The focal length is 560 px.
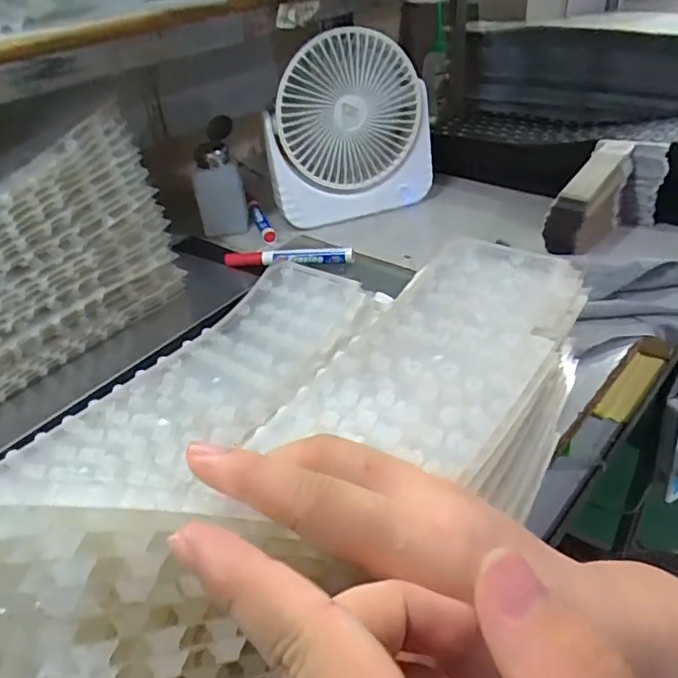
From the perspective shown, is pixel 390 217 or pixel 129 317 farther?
pixel 390 217

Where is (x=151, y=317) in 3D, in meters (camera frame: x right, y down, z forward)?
(-0.195, -0.023, 0.589)

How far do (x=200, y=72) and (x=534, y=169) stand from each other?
49.2 cm

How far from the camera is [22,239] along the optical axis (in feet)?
1.46

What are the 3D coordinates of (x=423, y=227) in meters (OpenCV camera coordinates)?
(0.100, -0.131, 0.662)

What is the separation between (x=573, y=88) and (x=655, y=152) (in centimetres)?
25.8

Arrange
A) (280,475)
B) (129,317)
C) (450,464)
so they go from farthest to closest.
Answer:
1. (129,317)
2. (450,464)
3. (280,475)

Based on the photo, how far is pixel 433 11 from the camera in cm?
86.0

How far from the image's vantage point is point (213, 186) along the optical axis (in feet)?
2.21

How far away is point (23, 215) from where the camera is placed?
1.449 feet

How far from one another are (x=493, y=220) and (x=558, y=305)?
323 mm

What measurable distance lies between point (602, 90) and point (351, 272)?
470mm

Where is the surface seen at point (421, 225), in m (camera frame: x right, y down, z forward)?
(0.098, -0.134, 0.667)

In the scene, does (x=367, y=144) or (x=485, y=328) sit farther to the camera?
(x=367, y=144)

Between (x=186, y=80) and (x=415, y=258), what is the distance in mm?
486

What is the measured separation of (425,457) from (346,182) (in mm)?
499

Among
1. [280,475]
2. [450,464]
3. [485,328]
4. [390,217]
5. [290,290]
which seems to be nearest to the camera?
[280,475]

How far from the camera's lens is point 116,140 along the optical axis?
1.635ft

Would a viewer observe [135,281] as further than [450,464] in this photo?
Yes

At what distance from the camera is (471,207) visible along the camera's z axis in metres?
0.72

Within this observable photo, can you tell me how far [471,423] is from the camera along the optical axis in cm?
29.9

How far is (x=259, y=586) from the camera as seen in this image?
0.406 ft

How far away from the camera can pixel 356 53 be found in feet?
2.01
